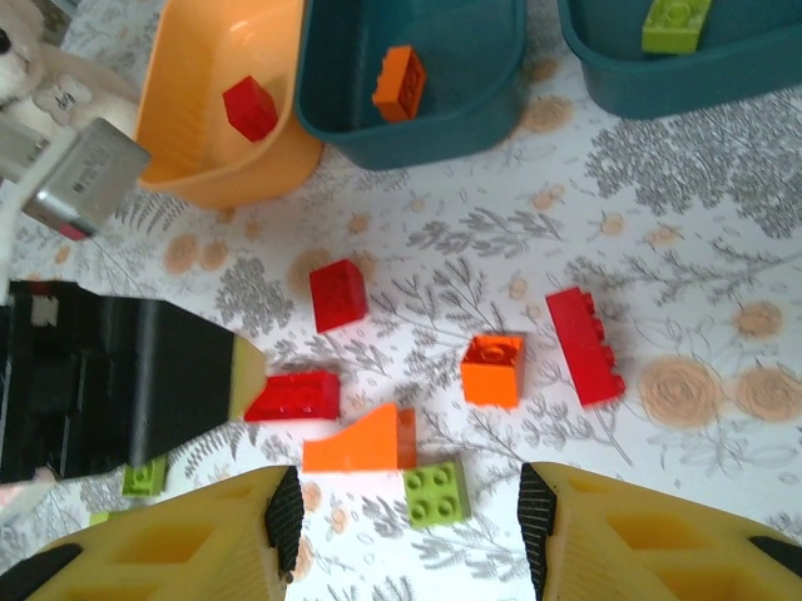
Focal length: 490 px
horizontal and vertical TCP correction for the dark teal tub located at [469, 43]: Right: 5.3 cm, up: 9.3 cm
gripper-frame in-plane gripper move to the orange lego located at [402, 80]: Left: 0.0 cm, up: 6.6 cm
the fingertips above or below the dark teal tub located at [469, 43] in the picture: Below
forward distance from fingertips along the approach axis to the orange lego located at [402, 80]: 32.2 cm
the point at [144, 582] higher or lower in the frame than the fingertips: Lower
